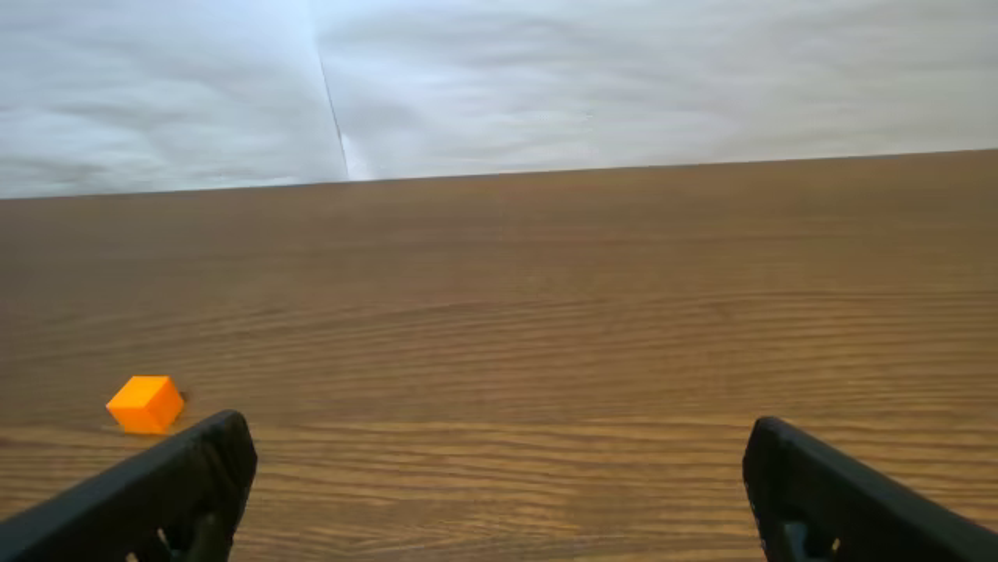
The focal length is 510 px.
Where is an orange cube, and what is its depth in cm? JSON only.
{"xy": [147, 403], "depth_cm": 32.2}
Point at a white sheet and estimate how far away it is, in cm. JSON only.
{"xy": [164, 92], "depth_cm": 60.0}
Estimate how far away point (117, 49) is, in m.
0.575
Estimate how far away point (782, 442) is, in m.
0.087
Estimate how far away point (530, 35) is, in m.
0.543
